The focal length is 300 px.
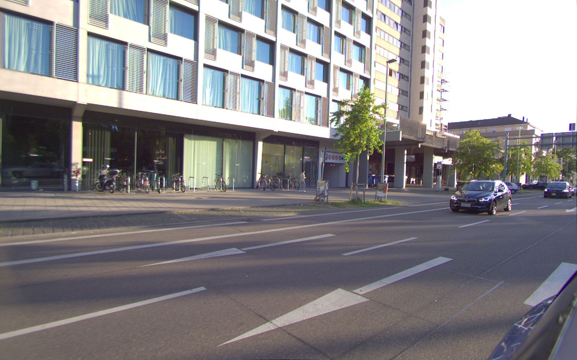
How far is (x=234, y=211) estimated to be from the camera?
1222cm

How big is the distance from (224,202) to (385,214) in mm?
7203

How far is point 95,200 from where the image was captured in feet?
40.5

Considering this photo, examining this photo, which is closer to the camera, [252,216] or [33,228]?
[33,228]

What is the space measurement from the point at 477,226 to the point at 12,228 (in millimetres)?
13369

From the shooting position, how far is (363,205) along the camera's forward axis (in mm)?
16136

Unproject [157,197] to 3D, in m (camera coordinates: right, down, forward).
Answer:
(-6.14, 0.97, 14.34)

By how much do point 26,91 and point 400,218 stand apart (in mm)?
16250

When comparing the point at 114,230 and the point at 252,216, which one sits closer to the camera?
the point at 114,230

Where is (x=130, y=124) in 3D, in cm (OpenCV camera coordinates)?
(-895, -288, 1730)

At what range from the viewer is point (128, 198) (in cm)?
1361

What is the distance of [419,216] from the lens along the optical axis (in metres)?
12.1

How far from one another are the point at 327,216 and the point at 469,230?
483cm

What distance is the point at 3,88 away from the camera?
39.9 ft

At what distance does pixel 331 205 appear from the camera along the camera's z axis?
15.3m

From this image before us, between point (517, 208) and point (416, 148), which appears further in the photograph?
point (416, 148)

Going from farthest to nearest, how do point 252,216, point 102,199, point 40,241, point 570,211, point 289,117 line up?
1. point 289,117
2. point 570,211
3. point 102,199
4. point 252,216
5. point 40,241

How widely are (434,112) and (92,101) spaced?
58430mm

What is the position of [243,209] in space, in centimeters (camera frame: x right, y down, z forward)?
(-175, 135, 1255)

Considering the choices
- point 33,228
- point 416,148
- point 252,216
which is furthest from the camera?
point 416,148

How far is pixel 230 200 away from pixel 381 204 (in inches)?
338

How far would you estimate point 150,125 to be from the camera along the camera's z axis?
59.2 ft

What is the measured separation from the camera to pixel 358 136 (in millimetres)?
15951
